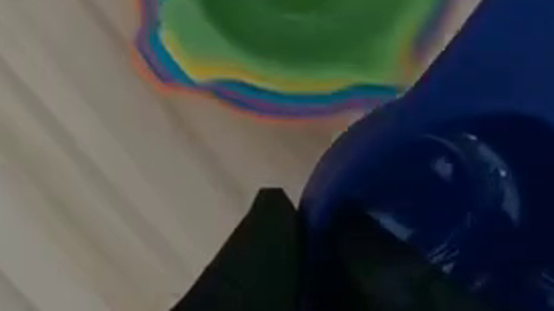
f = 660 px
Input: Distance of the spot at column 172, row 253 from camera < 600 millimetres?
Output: Yes.
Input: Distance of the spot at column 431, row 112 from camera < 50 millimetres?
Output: No.
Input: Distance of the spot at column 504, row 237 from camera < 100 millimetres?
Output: No.
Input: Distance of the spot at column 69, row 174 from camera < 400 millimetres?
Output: Yes.
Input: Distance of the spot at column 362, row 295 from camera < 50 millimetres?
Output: No.
